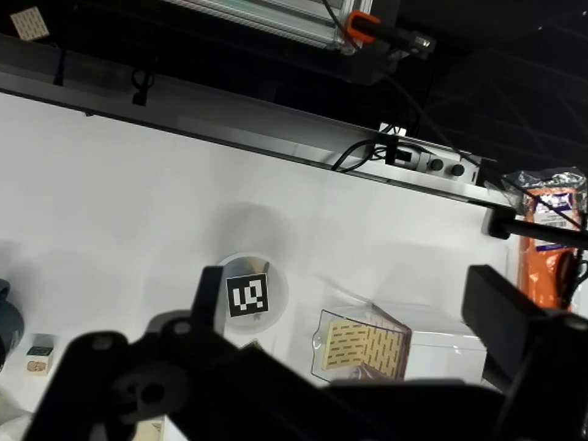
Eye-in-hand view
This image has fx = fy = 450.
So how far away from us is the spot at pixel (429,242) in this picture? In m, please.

The spot at pixel (429,242) sits about 0.772 meters away.

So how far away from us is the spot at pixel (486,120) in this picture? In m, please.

The spot at pixel (486,120) sits about 1.686 meters away.

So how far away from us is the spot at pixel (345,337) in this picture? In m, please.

The spot at pixel (345,337) sits about 0.711 meters away.

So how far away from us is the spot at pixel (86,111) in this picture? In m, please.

The spot at pixel (86,111) sits about 0.599 meters away.

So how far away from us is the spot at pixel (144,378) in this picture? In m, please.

The spot at pixel (144,378) sits about 0.109 meters away.

